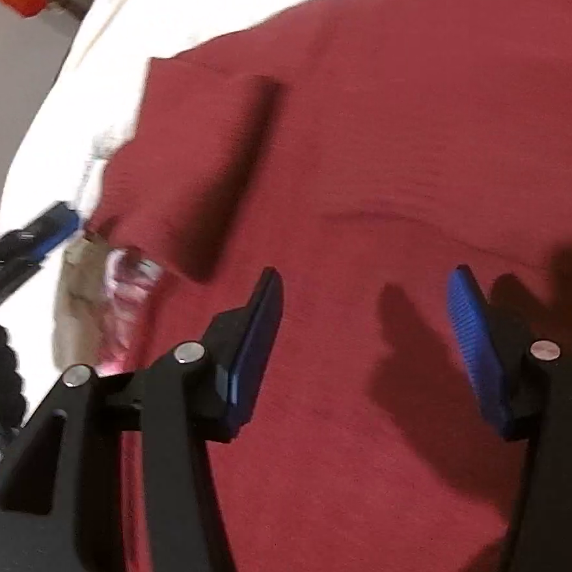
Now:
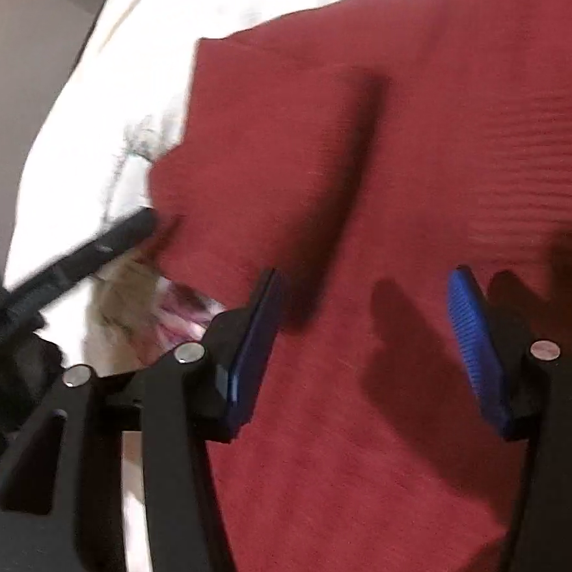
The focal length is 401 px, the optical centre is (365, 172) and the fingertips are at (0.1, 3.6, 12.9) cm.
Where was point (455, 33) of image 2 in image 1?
[339, 43]
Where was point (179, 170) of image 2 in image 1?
[129, 163]
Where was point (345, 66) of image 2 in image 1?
[252, 75]
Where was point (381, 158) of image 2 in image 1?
[272, 145]
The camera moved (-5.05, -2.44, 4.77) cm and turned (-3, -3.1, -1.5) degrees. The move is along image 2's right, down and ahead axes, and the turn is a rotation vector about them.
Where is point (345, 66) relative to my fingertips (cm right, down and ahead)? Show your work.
In image 1: (252, 75)
Lens distortion: too large to triangulate
Estimated depth: about 21.3 cm
Right of the camera: about -1.1 cm
Down from the camera: about -5.8 cm
From the fingertips = (right, down, depth) - fingertips = (-1.1, -5.8, 21.3) - (0.1, 3.6, 12.9) = (-1.2, -9.4, 8.4) cm
Would closing now pinch that exact spot? no
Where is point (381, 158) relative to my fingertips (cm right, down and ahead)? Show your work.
In image 1: (272, 145)
Lens distortion: small
With the camera's turn undone = (272, 145) rotated by (3, 3.1, 1.5) degrees = (295, 122)
Shift in x = 295 - 381 = -86 px
Pixels from centre = 295 - 365 = -70 px
Depth = (focal length * move right - pixels from centre * move ahead) / shift = (401 * (-5.05) - (-70) * 4.77) / (-86) = (-2025.05 - (-333.9)) / (-86) = -1691.15 / (-86) = 19.7 cm
Right of the camera = (x - centre x) * depth / focal length = (381 - 365) * 19.7 / 401 = 0.8 cm
Down from the camera = (y - centre y) * depth / focal length = (158 - 172) * 19.7 / 401 = -0.7 cm
From the fingertips = (right, down, depth) - fingertips = (0.8, -0.7, 19.7) - (0.1, 3.6, 12.9) = (0.7, -4.3, 6.8) cm
Would closing now pinch that exact spot? no
